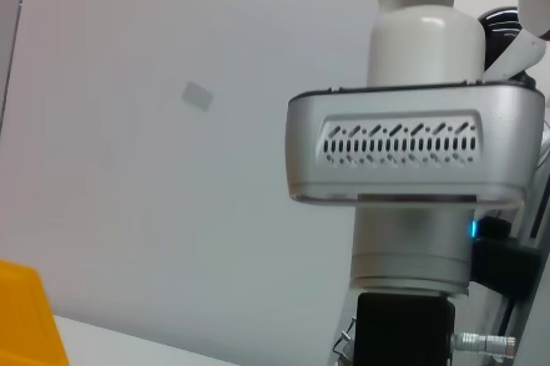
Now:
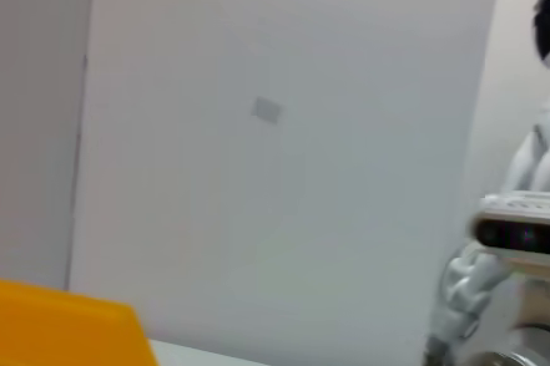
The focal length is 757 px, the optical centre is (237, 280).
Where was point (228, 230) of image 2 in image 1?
[150, 212]
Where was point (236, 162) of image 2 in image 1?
[162, 145]
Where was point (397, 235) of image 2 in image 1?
[314, 231]
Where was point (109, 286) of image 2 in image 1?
[24, 259]
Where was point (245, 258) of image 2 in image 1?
[164, 241]
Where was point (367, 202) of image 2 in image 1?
[287, 195]
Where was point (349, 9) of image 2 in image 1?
[283, 4]
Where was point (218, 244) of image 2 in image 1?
[139, 225]
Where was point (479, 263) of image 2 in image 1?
hidden
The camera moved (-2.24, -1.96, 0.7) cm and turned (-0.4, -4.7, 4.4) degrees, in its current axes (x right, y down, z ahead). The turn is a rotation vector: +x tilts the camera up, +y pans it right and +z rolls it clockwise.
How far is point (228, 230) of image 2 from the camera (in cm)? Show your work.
Match in image 1: (150, 212)
Lens distortion: small
Without the rotation = (150, 212) rotated by (0.4, 4.7, -4.4) degrees = (207, 212)
Disparity in x = 207 - 228 = -21 px
Pixels from centre = 207 - 237 = -30 px
Depth = (focal length × move right - pixels from centre × move ahead) / disparity = (757 × (-2.24) - (-30) × 0.7) / (-21) = (-1695.68 - (-21)) / (-21) = -1674.68 / (-21) = 79.7 cm
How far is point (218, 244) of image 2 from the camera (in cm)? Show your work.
Match in image 1: (139, 225)
Lens distortion: small
Without the rotation = (139, 225) rotated by (0.4, 4.7, -4.4) degrees = (197, 225)
Disparity in x = 197 - 218 = -21 px
Pixels from centre = 197 - 237 = -40 px
Depth = (focal length × move right - pixels from centre × move ahead) / disparity = (757 × (-2.24) - (-40) × 0.7) / (-21) = (-1695.68 - (-28)) / (-21) = -1667.68 / (-21) = 79.4 cm
